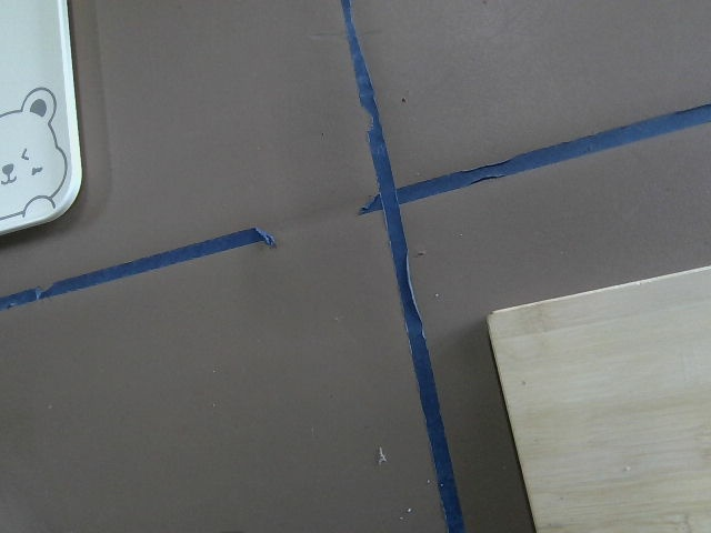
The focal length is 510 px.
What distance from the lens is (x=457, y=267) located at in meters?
0.30

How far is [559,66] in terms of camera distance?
0.966ft

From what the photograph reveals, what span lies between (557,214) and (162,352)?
266 millimetres

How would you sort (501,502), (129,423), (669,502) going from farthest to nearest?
(129,423) > (501,502) > (669,502)

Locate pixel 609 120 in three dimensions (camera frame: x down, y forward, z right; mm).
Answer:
(-80, 284, 140)

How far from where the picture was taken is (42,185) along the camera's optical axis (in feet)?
1.28

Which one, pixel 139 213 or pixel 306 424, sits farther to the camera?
pixel 139 213

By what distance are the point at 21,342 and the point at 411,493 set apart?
30.5 centimetres

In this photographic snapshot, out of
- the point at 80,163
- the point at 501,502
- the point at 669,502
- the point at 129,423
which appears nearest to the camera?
the point at 669,502

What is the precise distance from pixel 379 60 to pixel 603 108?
13.6 centimetres

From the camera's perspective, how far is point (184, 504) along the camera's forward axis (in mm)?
332

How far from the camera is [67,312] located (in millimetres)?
374

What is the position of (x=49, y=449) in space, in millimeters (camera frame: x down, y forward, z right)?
(132, 366, -220)

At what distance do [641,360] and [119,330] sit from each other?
1.066ft

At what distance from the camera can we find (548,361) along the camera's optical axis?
266 mm

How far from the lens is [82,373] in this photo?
365mm

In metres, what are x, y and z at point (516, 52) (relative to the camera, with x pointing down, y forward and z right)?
(-0.125, 0.302, 0.094)

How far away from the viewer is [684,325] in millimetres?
252

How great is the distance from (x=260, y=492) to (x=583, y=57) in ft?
1.05

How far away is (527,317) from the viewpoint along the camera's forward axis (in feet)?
0.89

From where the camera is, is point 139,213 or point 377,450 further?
point 139,213

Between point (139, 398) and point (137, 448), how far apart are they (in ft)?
0.11
